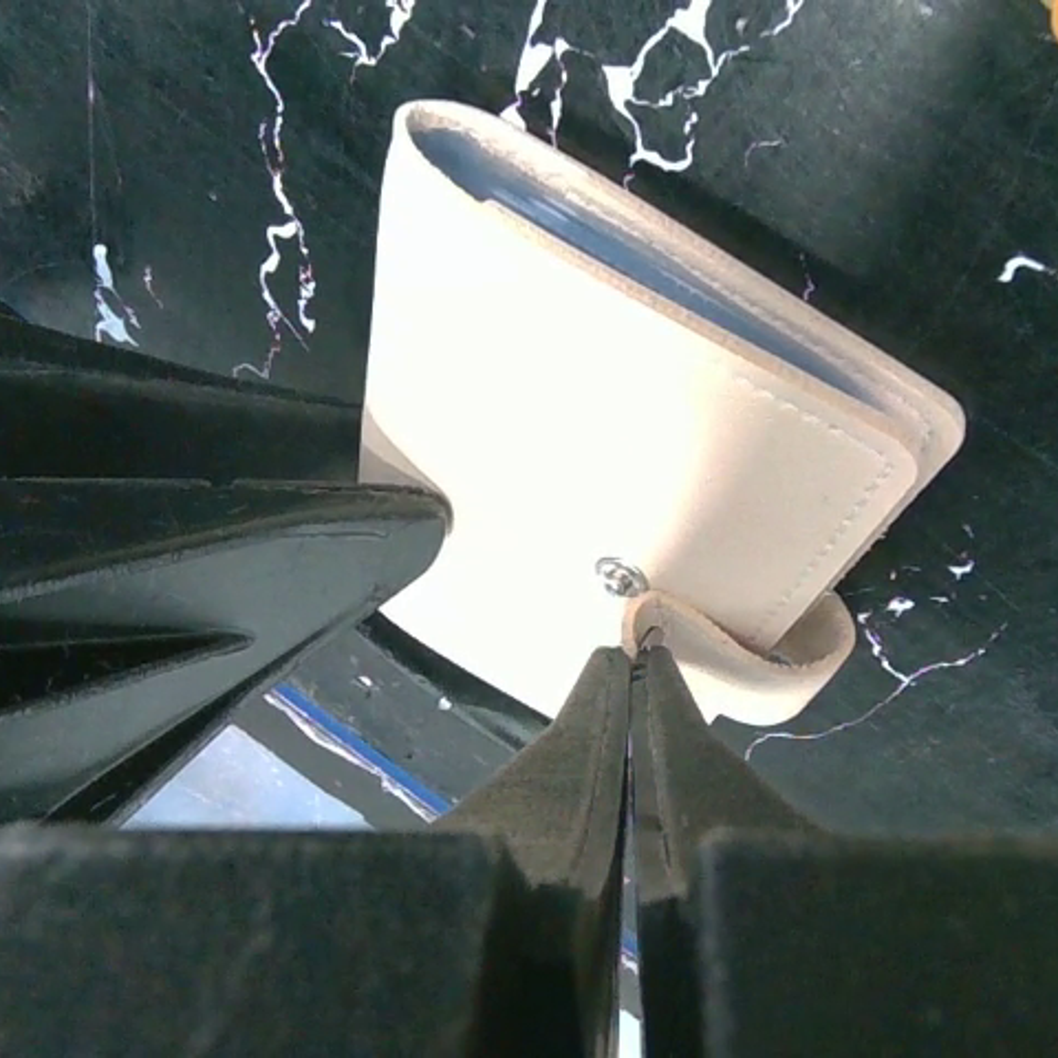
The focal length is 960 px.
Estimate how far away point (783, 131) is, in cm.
10.4
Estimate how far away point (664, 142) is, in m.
0.112
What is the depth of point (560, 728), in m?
0.105
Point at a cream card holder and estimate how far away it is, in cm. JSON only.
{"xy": [677, 446], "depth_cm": 12.5}
